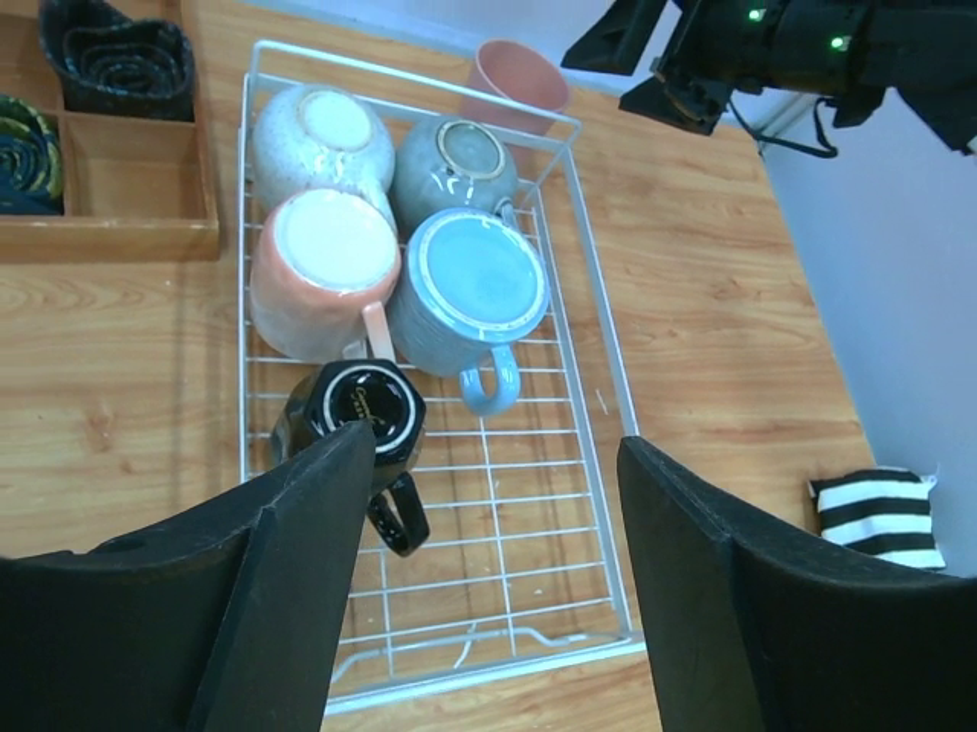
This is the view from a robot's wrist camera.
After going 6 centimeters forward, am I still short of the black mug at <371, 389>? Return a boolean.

True

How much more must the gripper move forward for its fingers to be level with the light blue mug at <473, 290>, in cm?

Approx. 20.9 centimeters.

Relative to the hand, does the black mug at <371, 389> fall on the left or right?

Left, no doubt.

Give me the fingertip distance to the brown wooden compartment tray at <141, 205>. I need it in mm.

Approximately 427 millimeters.

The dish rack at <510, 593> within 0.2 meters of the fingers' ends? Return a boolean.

False

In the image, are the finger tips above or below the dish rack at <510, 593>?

The finger tips appear above the dish rack at <510, 593> in the image.

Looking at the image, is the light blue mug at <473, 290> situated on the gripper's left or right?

The light blue mug at <473, 290>? left.

